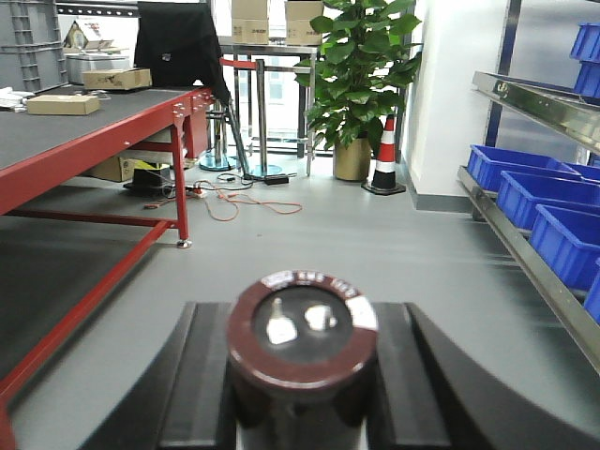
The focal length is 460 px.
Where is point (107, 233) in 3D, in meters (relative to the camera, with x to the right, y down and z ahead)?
(-1.071, 0.135, 2.581)

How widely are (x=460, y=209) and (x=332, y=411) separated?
10.088 feet

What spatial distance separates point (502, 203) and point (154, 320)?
1.64 meters

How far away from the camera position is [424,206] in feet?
9.93

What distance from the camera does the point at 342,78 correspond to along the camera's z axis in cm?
313.9

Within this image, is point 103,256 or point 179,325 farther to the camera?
point 103,256

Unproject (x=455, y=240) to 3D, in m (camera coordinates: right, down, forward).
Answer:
(0.846, 0.169, 2.543)

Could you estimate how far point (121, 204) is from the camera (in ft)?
9.76

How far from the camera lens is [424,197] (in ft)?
9.86

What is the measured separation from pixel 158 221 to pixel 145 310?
630 mm

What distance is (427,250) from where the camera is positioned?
2441 mm

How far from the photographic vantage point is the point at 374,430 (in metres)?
0.09

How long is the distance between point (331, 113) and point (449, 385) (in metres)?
3.28

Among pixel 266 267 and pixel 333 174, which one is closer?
pixel 266 267

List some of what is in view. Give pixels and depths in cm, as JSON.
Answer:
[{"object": "single cylindrical capacitor", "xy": [302, 328], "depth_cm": 8.9}]

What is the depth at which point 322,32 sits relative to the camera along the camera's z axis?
112.74 inches

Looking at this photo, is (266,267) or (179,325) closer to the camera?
(179,325)

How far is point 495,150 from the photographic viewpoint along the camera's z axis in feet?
8.51
